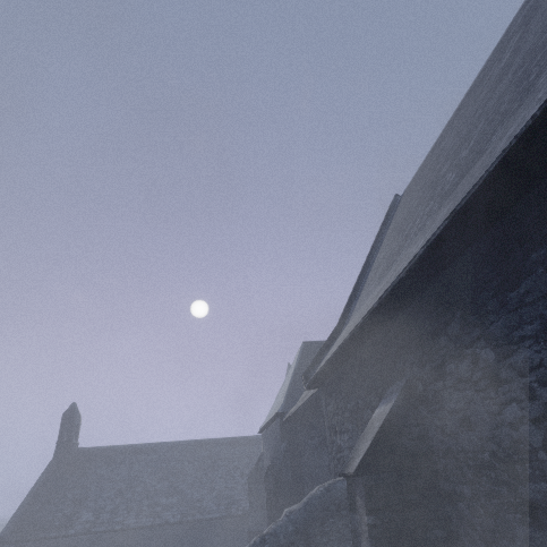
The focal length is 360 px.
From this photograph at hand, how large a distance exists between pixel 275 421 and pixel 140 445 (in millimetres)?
22229

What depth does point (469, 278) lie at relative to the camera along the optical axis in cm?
388

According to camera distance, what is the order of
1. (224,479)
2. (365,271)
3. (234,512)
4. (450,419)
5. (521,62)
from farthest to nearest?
(224,479) > (234,512) > (365,271) > (521,62) > (450,419)

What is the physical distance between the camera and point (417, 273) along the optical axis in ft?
14.3

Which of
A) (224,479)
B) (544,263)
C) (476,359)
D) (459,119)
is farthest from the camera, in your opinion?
(224,479)

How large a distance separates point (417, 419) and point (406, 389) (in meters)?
0.42

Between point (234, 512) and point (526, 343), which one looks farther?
point (234, 512)

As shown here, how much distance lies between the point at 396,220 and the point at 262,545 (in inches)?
343

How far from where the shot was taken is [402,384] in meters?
5.01

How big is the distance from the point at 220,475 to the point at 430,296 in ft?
103

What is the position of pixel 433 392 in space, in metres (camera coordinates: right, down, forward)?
(2.05, 1.53, 4.45)

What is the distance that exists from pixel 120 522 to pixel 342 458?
84.3 ft

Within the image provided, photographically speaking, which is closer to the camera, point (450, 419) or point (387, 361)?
point (450, 419)

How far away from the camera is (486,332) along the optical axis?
3.59m

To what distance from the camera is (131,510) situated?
26413mm

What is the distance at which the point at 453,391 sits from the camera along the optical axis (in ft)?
13.3

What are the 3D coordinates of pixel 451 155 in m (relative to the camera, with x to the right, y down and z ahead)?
(3.54, -2.30, 7.18)

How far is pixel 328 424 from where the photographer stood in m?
8.63

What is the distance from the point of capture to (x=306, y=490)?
13142 millimetres

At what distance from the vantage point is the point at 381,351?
594 centimetres

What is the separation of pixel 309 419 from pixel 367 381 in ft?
23.8

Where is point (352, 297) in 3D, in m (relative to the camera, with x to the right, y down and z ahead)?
(2.46, 0.76, 10.98)
